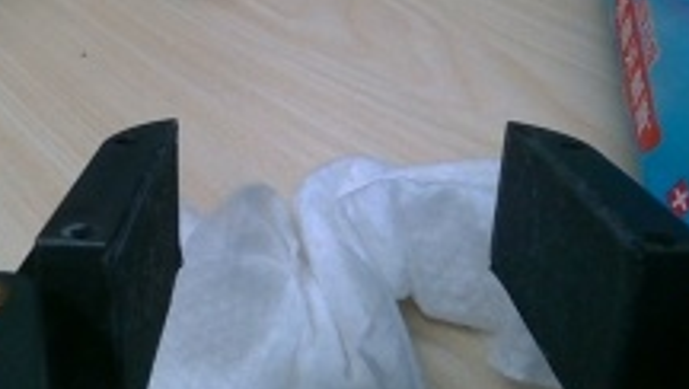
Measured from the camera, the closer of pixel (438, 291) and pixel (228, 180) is pixel (438, 291).
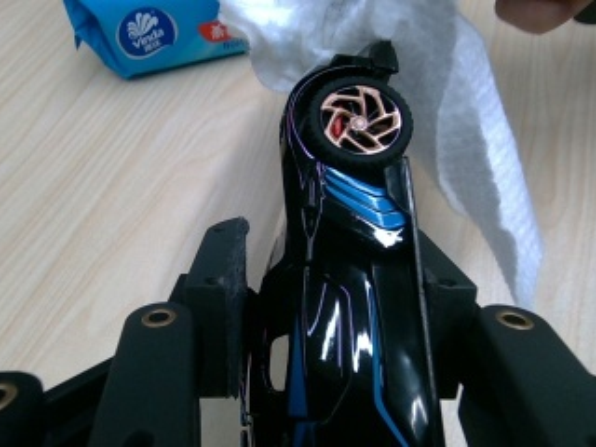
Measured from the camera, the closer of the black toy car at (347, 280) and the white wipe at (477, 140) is the black toy car.
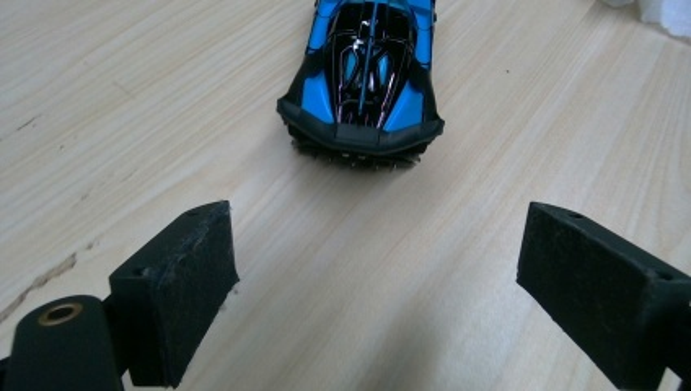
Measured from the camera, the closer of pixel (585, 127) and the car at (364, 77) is the car at (364, 77).
